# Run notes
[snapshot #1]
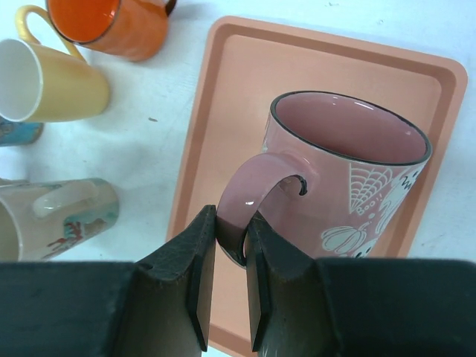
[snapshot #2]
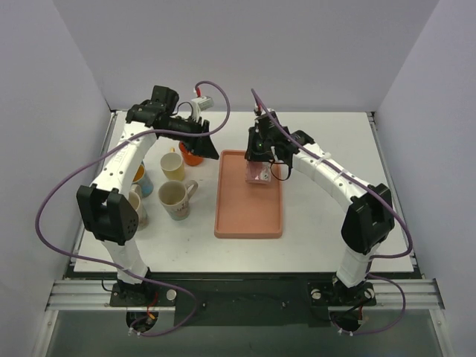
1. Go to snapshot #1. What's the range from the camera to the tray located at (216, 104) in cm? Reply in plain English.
The tray located at (216, 104) sits 31.1 cm from the camera.
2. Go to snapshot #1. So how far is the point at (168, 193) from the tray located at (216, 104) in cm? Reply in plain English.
The vector from the point at (168, 193) to the tray located at (216, 104) has a length of 12.7 cm.
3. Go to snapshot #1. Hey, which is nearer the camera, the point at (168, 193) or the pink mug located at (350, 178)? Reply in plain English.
Of the point at (168, 193) and the pink mug located at (350, 178), the shallower in depth is the pink mug located at (350, 178).
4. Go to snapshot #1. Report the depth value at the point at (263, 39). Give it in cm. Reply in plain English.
The point at (263, 39) has a depth from the camera of 28.5 cm.
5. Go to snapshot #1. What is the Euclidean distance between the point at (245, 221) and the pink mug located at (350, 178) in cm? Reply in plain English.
The point at (245, 221) and the pink mug located at (350, 178) are 5.0 cm apart.
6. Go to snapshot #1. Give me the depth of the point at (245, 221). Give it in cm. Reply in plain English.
Measured from the camera, the point at (245, 221) is 12.0 cm away.
